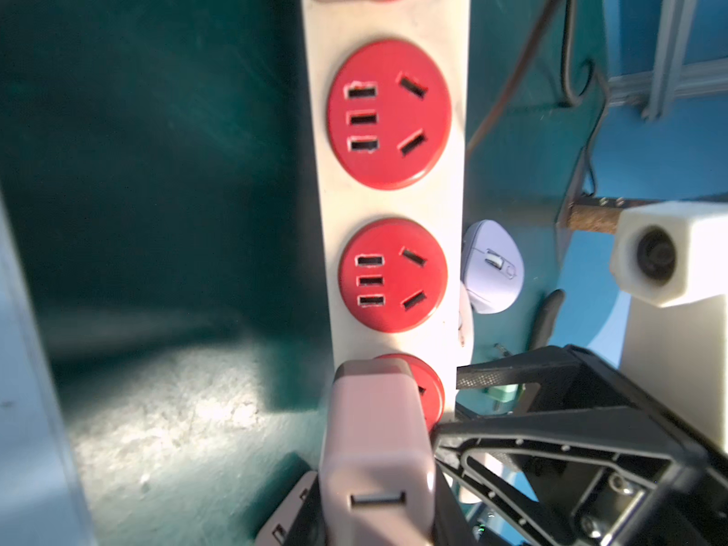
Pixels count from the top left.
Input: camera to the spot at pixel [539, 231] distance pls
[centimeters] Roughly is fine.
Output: 41
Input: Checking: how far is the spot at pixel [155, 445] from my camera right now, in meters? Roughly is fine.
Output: 0.10
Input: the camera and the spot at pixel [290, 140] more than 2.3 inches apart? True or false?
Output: True
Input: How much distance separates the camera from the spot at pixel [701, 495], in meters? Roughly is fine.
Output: 0.09
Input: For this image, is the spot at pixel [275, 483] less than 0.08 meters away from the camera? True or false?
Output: False
